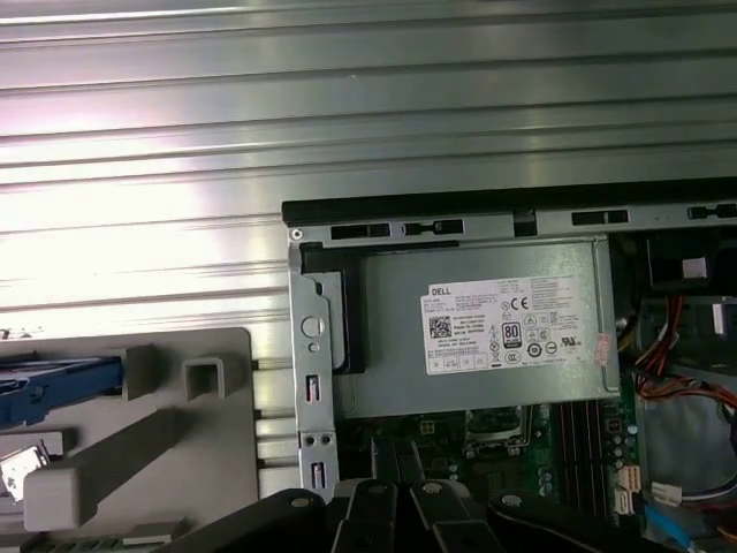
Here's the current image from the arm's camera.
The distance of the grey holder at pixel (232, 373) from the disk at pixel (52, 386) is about 117mm.
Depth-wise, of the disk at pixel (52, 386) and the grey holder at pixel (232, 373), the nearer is the disk.
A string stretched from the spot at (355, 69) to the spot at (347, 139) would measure 61mm.
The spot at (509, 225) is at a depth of 210mm.
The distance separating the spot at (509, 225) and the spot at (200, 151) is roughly 277mm.
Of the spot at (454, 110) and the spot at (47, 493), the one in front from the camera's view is the spot at (47, 493).
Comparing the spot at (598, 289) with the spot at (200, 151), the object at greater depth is the spot at (200, 151).
